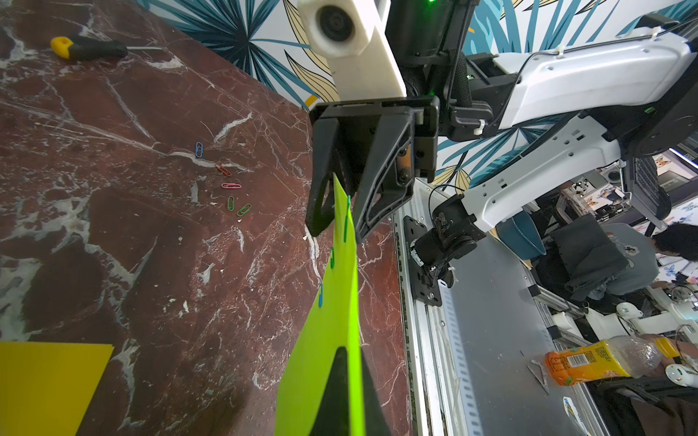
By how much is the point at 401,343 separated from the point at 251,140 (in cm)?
42.3

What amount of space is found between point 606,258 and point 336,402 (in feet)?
8.909

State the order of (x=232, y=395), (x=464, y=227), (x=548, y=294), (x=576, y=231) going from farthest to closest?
1. (x=576, y=231)
2. (x=548, y=294)
3. (x=464, y=227)
4. (x=232, y=395)

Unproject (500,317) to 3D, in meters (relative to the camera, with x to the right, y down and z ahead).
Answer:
(0.359, 0.222, 0.579)

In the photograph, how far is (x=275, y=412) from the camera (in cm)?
25.2

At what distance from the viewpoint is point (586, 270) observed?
1962 mm

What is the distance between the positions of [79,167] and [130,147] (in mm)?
58

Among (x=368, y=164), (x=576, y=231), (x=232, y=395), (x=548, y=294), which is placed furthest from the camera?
(x=576, y=231)

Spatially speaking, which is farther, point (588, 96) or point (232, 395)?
point (588, 96)

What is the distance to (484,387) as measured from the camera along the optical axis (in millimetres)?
430

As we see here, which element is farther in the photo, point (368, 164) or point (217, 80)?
point (217, 80)

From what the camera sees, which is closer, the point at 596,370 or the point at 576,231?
the point at 596,370

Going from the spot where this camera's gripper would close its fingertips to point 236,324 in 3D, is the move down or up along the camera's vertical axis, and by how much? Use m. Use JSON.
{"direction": "down", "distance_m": 0.064}

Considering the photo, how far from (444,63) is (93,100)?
1.445 feet

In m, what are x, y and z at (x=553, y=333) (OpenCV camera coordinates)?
(0.557, 0.296, 0.663)

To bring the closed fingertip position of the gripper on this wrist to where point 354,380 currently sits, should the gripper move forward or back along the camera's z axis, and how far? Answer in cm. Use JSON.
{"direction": "back", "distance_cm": 2.2}

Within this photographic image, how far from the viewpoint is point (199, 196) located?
33.6 cm

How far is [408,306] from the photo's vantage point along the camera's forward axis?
0.442 m

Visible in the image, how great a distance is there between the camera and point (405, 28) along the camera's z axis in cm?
19.4

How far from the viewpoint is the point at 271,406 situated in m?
0.254

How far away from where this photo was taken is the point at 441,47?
0.211 meters

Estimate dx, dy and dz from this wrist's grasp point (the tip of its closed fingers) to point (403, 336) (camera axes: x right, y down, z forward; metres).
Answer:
(0.091, 0.134, 0.308)

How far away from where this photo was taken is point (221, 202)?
349mm

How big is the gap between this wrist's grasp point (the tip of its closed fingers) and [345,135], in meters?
0.144

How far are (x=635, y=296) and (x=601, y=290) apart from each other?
0.264 m

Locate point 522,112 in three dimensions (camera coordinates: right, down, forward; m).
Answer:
(0.186, -0.104, 0.260)
